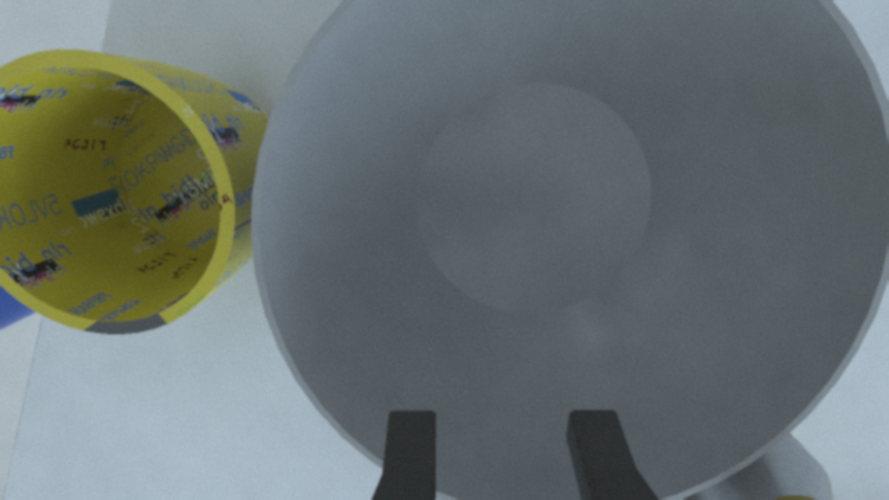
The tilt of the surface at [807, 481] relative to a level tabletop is 63°.
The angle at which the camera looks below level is 75°.
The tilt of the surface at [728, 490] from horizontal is 63°.
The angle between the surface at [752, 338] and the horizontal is 72°.
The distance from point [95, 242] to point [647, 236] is 20.3 cm.
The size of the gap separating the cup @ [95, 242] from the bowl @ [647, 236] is 0.7 cm.
